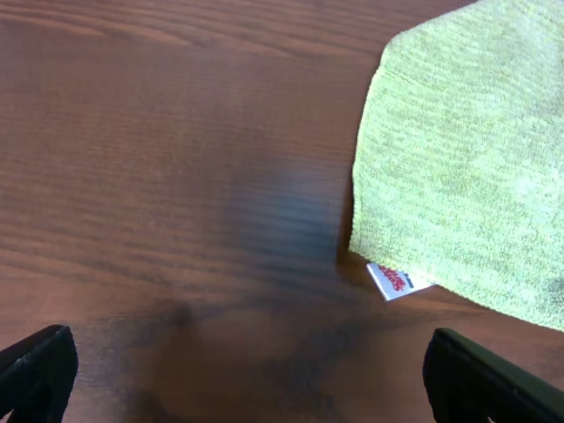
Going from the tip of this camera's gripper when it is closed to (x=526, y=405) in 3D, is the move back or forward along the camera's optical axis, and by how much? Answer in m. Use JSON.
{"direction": "back", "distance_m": 0.029}

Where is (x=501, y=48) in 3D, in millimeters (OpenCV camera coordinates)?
(175, -131, 322)

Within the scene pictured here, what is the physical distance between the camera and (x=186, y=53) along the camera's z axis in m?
0.26

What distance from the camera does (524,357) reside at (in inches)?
7.74

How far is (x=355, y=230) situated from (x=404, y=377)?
0.07 meters

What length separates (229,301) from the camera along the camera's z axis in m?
0.18

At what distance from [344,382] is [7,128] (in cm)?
23.1

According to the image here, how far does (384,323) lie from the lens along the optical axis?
0.19 m

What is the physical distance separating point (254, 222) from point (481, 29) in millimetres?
269

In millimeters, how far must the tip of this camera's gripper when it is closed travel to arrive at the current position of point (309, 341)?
94

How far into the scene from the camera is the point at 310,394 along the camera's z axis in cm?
17.1

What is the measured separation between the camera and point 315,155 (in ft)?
0.78

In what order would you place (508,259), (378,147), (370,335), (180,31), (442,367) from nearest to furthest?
(442,367) → (370,335) → (508,259) → (378,147) → (180,31)

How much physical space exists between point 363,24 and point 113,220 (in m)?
0.25

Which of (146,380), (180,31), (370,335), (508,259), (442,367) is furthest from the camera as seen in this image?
(180,31)

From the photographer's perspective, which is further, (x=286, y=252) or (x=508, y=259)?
(x=508, y=259)

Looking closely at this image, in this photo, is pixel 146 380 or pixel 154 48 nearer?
pixel 146 380

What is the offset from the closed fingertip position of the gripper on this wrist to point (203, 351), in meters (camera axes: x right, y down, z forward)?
(-0.026, 0.030, 0.076)

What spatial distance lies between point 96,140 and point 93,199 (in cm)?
4.1

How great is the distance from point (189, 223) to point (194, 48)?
0.14 m

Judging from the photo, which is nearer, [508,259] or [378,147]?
[508,259]

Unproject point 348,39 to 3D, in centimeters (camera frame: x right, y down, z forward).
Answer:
(5.0, -13.2, 29.9)

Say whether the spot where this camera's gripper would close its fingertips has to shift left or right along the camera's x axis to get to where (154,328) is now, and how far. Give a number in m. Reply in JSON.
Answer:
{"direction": "left", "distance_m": 0.049}

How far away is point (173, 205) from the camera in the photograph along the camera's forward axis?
20.4 centimetres

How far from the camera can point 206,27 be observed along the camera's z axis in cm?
28.1

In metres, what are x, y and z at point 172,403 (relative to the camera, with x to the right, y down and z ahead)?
(-0.047, 0.082, 0.158)

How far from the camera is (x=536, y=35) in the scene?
339 mm
